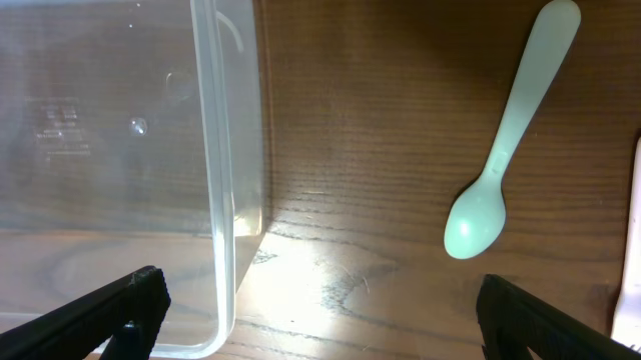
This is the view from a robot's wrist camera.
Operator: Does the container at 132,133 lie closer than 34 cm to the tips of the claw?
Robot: Yes
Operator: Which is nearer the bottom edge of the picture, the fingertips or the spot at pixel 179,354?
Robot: The spot at pixel 179,354
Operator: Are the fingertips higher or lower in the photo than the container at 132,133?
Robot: Lower
